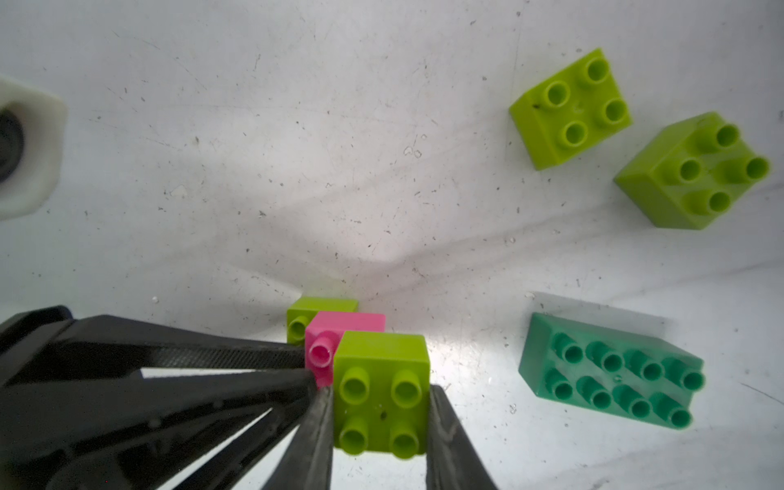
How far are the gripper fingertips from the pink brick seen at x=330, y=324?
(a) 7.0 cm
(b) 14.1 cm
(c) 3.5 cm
c
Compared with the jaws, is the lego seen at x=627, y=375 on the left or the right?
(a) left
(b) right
b
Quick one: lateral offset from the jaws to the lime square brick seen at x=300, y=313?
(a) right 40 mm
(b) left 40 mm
b
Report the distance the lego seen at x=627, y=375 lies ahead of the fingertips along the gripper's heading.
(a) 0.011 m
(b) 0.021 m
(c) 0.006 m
b
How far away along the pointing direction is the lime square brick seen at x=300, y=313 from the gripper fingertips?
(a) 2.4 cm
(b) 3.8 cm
b
